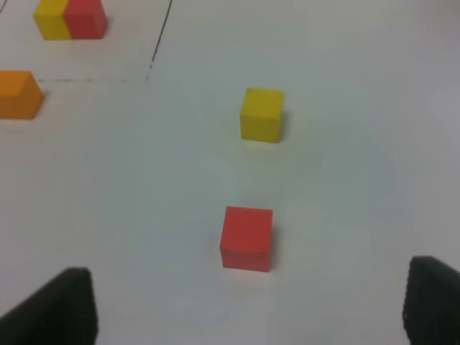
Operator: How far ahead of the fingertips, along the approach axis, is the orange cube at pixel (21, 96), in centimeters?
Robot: 38.3 cm
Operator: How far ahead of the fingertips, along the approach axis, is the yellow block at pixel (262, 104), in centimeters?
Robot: 34.3 cm
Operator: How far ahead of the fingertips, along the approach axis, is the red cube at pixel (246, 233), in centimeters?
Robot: 21.4 cm
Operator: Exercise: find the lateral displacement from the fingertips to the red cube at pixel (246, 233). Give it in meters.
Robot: Right 0.011 m
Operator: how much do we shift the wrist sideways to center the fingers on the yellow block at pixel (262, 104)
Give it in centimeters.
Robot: Right 3.2 cm
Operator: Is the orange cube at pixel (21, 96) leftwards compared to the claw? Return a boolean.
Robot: True
